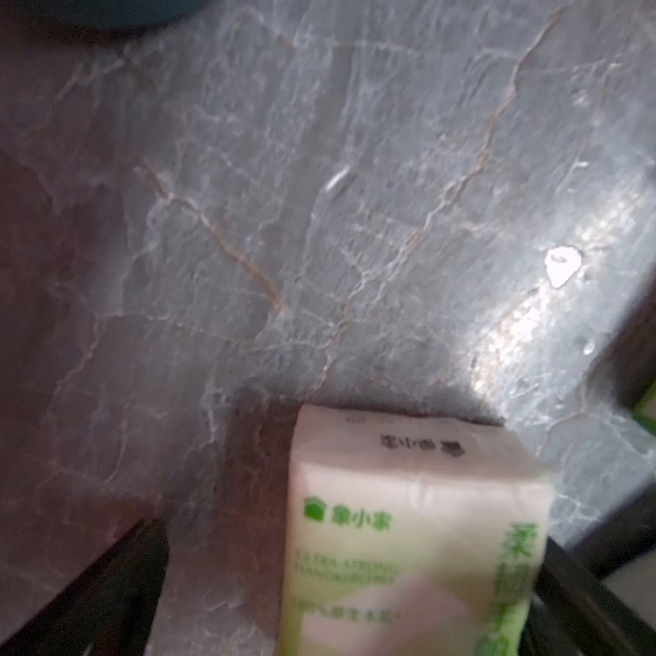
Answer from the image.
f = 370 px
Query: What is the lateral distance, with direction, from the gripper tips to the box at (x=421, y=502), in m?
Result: Right by 0.016 metres.
